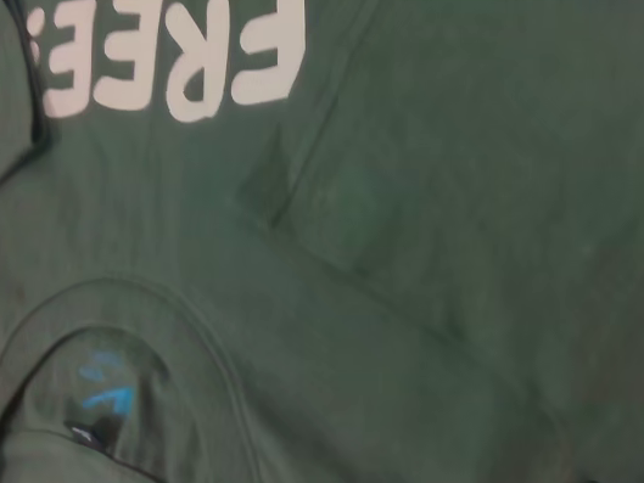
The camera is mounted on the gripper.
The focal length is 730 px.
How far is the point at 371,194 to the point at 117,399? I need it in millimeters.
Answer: 137 millimeters
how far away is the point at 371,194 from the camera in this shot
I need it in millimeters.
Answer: 240 millimeters
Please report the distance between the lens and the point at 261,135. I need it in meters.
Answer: 0.270 meters
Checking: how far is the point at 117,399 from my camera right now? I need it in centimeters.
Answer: 29.8 centimeters
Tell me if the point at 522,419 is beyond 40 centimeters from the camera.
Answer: no
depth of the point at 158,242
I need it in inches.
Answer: 11.6 inches
